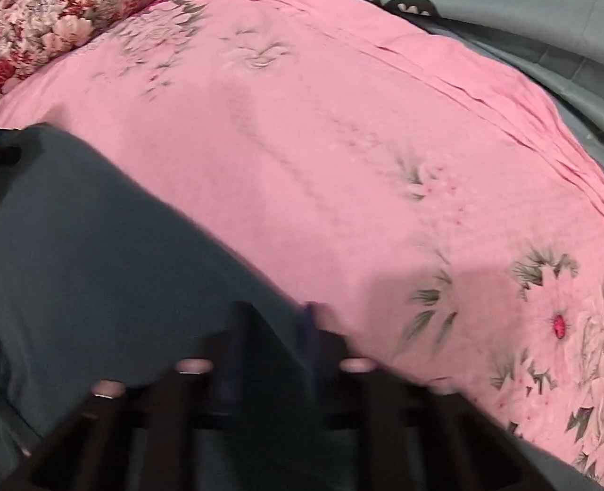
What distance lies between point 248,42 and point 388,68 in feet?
0.451

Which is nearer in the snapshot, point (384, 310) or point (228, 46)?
point (384, 310)

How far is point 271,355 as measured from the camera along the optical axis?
0.116 metres

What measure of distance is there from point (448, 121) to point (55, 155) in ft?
1.008

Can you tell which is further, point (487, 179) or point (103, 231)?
point (487, 179)

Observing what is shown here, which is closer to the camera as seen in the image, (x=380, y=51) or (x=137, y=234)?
(x=137, y=234)

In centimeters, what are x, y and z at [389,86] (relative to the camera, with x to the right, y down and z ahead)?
(7.3, -12.7, 20.2)

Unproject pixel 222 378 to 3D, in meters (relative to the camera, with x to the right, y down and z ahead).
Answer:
(-0.022, 0.038, 0.074)

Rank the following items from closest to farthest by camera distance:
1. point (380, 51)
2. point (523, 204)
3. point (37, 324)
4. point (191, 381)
point (191, 381)
point (37, 324)
point (523, 204)
point (380, 51)

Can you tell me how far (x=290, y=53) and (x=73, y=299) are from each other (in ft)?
0.835

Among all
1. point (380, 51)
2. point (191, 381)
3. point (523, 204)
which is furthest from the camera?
point (380, 51)

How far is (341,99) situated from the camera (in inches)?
7.54

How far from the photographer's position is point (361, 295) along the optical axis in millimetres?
131

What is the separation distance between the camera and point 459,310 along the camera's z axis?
0.128m

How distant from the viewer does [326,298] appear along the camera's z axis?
0.129 m

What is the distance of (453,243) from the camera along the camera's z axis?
5.67 inches

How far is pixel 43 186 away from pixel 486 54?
0.423 metres

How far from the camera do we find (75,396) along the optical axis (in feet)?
0.311

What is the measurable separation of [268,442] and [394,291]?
0.088 metres

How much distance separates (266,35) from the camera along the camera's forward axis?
237 millimetres

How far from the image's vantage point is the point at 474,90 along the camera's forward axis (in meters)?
0.201

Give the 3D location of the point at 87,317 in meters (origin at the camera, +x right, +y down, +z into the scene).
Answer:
(-0.107, 0.038, 0.114)
